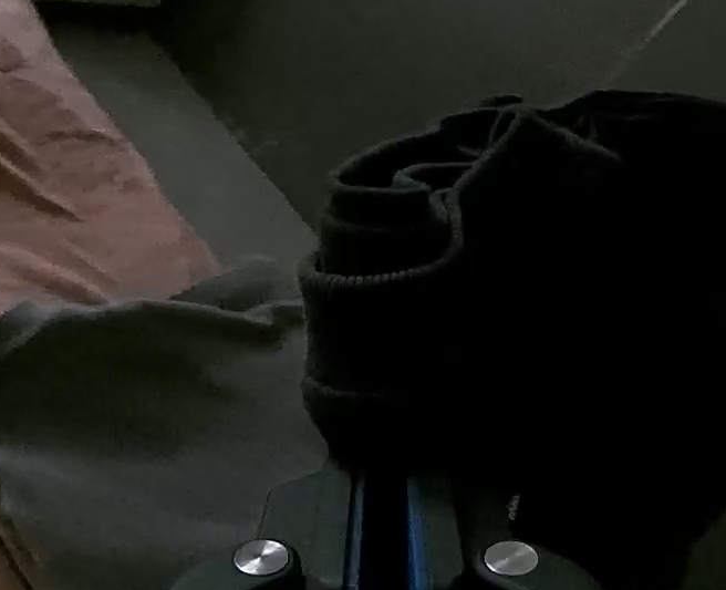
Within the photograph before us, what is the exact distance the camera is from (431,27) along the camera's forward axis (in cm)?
117.7

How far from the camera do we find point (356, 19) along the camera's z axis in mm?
1240

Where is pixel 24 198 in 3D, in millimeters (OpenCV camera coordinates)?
(-241, -65, 439)

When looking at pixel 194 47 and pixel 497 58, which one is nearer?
pixel 497 58

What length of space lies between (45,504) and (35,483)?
11 mm

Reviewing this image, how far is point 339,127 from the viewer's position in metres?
1.316

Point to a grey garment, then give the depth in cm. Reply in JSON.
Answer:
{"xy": [106, 418], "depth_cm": 31.6}

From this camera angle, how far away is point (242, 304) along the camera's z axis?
1.408 ft

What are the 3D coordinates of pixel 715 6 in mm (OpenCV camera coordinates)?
(580, -465, 935)

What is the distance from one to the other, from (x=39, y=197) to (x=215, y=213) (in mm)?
740

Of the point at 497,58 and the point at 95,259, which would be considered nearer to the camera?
the point at 95,259

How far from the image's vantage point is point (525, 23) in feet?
3.601

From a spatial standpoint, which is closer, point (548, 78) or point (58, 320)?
point (58, 320)

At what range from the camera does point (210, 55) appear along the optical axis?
4.642 ft

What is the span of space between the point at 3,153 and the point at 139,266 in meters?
0.135

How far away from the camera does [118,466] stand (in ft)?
1.007

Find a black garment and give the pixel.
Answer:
(549, 297)

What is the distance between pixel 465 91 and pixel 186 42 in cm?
67.1

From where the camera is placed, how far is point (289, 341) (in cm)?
41.5
